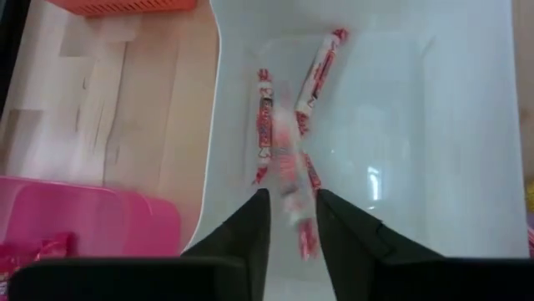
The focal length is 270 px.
In this image, the depth of the pink bin at 37,201 is roughly 23.8 cm.
Laterally, the white bin at 415,119 lies away from the gripper tips by 8.9 cm to the right.
Only counting the approach direction, the white bin at 415,119 is forward of the fingertip plane by 8.2 cm.
Aligning the TCP with the pink bin at 37,201 requires a shift to the left.
